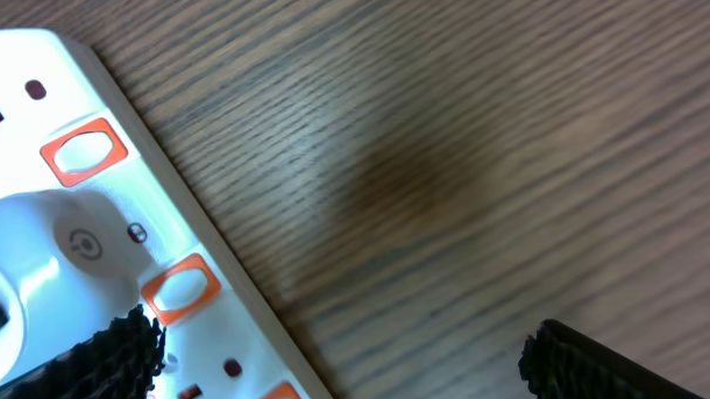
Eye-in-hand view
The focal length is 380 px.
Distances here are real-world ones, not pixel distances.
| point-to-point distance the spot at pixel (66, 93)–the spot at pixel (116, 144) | 0.9 inches. |
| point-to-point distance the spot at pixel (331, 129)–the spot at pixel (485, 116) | 2.4 inches. |
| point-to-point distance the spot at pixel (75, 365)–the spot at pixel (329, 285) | 3.7 inches. |
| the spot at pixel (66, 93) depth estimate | 4.8 inches. |
